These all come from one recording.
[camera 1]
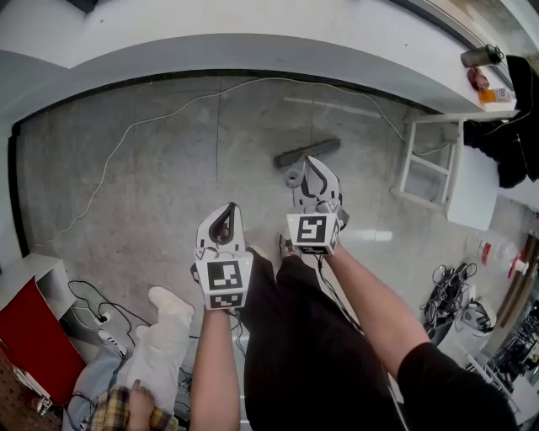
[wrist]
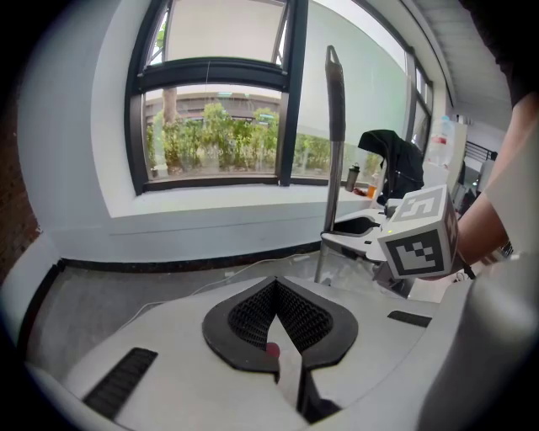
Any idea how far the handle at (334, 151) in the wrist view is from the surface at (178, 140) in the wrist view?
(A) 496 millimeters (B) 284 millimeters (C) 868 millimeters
C
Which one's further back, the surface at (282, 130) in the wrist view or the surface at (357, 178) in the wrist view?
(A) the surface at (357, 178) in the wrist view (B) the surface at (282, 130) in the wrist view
A
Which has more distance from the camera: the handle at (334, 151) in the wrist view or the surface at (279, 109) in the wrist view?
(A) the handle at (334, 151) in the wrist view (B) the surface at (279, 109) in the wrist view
B
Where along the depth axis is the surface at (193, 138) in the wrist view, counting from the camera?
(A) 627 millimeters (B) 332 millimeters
A
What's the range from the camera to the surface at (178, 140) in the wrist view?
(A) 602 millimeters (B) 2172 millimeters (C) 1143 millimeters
A
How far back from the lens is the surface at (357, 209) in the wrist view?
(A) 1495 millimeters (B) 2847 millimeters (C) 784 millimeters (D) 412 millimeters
C
